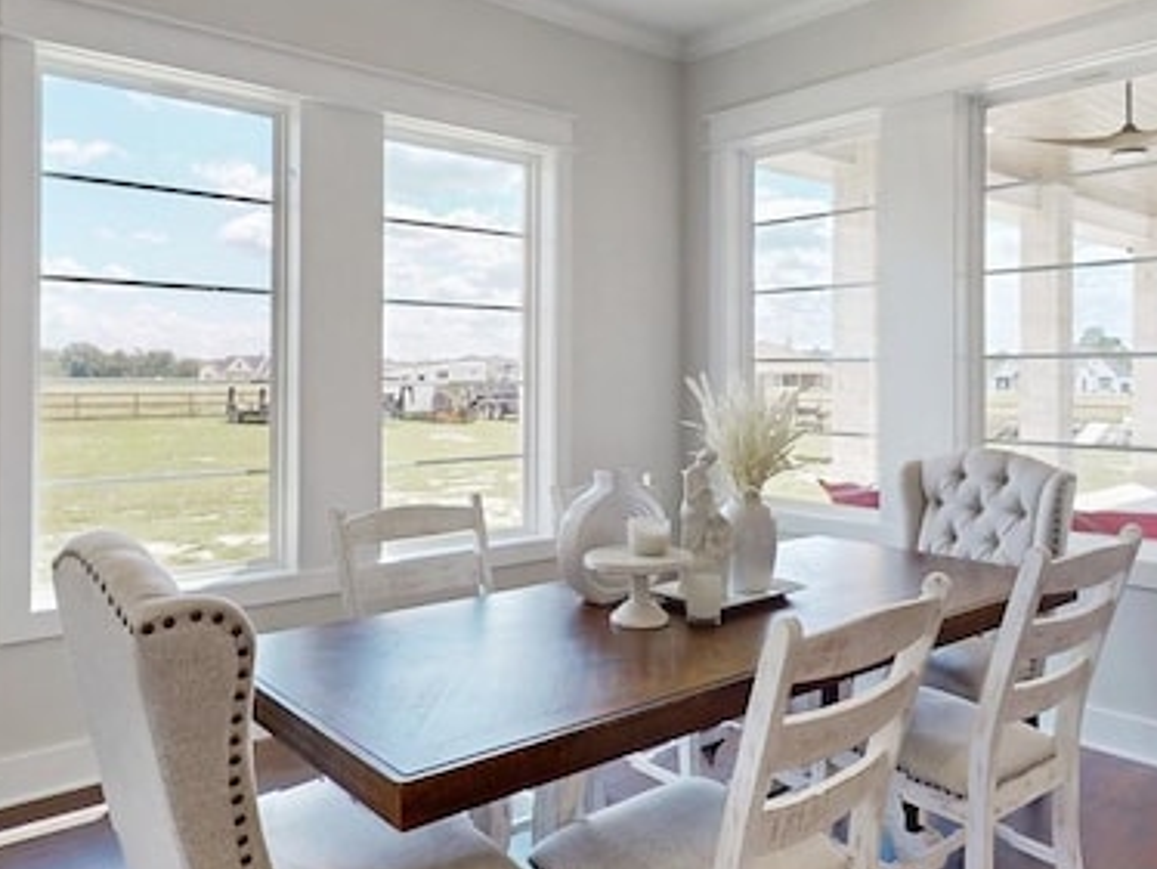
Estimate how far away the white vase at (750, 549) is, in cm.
224.0
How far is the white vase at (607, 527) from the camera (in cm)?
213.3
